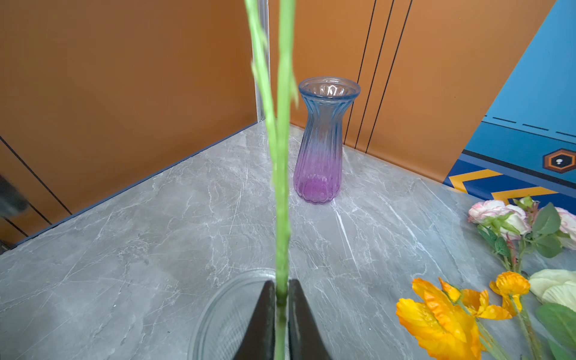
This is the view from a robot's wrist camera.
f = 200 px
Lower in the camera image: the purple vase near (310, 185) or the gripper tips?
the gripper tips

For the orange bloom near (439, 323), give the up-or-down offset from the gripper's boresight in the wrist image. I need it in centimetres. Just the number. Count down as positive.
10.3

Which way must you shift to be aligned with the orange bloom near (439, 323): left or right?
right

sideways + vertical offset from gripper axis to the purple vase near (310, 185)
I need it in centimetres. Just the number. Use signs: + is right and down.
6.6, 12.3

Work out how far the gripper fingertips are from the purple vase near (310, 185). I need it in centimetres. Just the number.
33.5

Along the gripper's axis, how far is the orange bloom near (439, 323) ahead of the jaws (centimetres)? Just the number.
4.1

